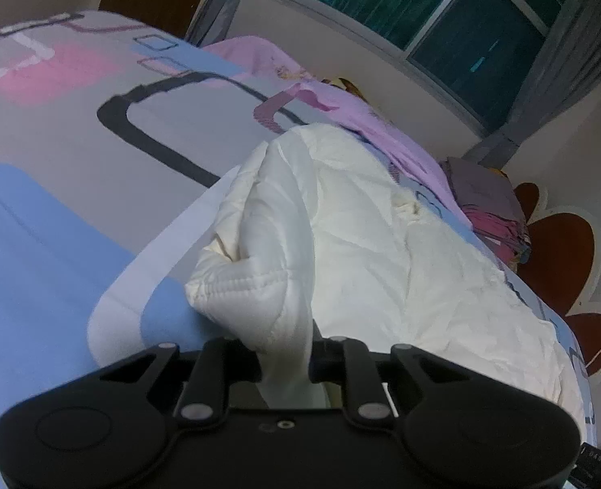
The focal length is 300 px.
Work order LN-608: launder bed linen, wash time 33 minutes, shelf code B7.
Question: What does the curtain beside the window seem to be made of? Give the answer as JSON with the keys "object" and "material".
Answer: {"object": "curtain", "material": "fabric"}

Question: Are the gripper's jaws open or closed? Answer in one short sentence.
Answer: The jaws are open, with a gap between them where the white item sits.

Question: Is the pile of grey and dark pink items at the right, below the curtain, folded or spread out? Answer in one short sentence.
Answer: The items are folded and stacked in a pile.

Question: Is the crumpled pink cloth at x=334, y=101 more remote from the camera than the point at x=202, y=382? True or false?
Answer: True.

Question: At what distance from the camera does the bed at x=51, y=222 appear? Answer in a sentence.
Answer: I'd say 15.0 centimetres.

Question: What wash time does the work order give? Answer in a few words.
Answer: 33 minutes

